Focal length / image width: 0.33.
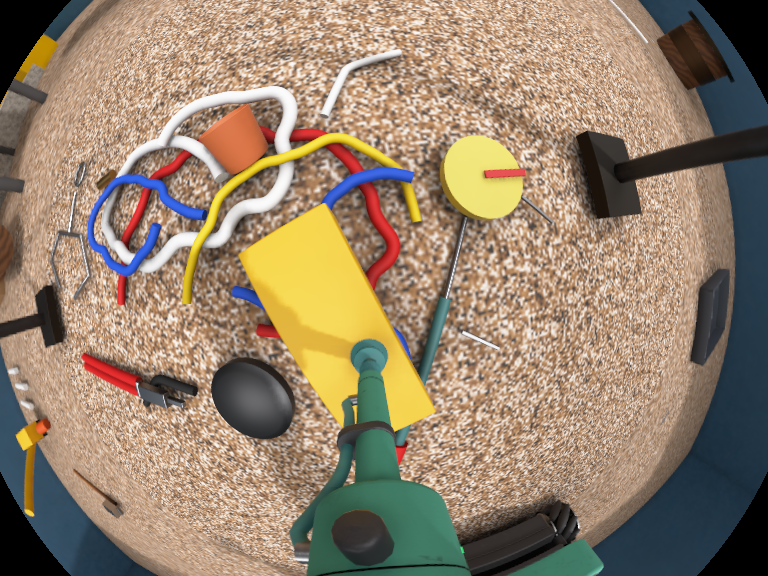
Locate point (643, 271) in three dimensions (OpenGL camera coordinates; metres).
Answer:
(0.539, 0.034, -0.336)

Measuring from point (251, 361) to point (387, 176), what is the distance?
0.276m

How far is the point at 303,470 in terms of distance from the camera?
1.062 feet

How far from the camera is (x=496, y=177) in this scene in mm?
258

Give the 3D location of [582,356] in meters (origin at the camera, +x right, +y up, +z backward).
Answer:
(0.342, -0.118, -0.339)

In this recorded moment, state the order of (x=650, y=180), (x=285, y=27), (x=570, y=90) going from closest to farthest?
1. (x=285, y=27)
2. (x=570, y=90)
3. (x=650, y=180)

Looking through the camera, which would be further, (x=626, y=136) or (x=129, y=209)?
(x=626, y=136)

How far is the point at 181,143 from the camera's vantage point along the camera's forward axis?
0.226 m

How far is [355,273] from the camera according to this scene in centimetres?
20.7

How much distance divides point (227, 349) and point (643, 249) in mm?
765

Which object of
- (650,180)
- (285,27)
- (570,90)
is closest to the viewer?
(285,27)

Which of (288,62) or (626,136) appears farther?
(626,136)

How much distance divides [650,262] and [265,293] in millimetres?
692

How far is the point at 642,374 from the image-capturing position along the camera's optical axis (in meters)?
0.371

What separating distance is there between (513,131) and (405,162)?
6.93 inches

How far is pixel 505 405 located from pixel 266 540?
2.050 ft

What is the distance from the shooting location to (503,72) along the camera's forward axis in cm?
27.5

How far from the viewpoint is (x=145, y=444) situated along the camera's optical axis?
300 mm

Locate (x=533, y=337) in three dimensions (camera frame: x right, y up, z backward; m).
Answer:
(0.217, -0.072, -0.324)

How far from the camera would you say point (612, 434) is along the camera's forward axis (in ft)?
1.262

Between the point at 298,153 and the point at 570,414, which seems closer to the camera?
the point at 298,153

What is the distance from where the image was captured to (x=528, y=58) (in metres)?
0.273

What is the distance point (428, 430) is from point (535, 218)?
337 millimetres
